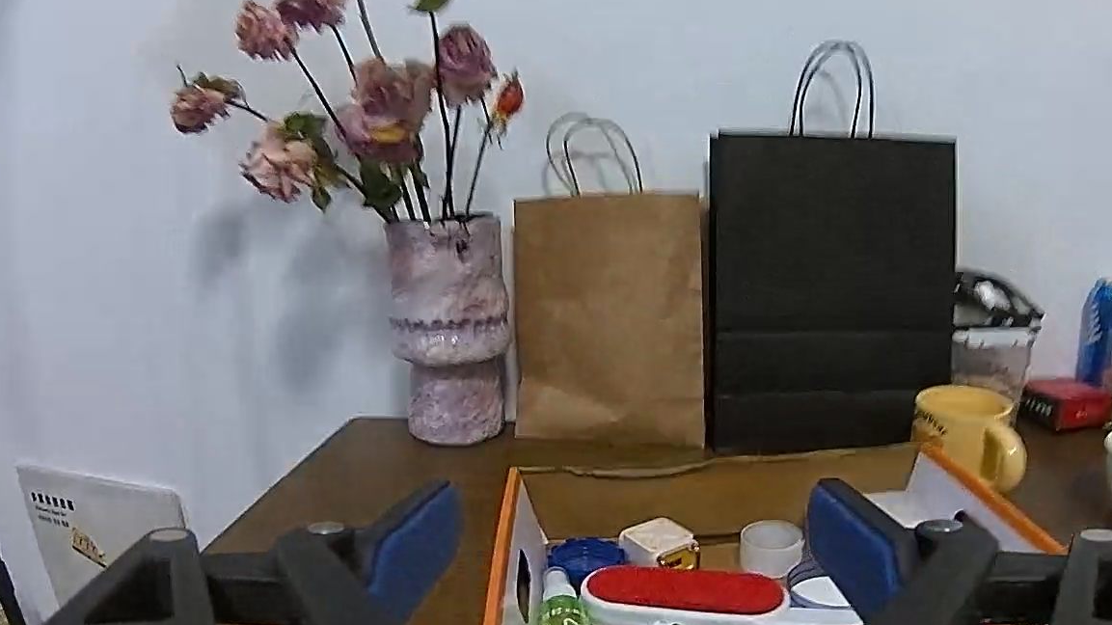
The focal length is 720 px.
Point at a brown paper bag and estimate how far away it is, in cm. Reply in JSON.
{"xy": [610, 277], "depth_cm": 75.2}
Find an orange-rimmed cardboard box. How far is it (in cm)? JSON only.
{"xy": [717, 495], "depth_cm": 53.1}
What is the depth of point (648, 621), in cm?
40.2
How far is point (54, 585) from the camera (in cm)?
95.0
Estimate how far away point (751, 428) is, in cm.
72.2
